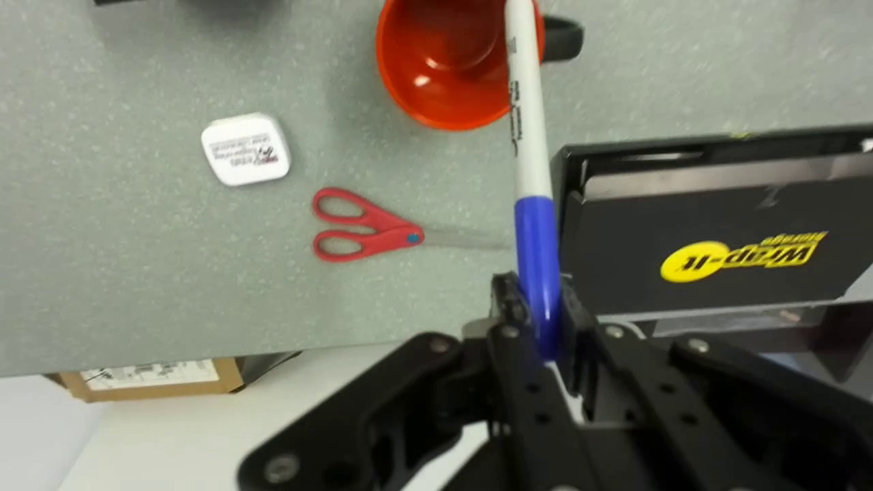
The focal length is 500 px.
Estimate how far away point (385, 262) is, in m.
0.45
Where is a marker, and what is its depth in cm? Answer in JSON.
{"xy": [535, 205], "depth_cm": 16.4}
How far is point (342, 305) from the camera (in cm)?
48.1
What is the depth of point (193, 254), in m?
0.45
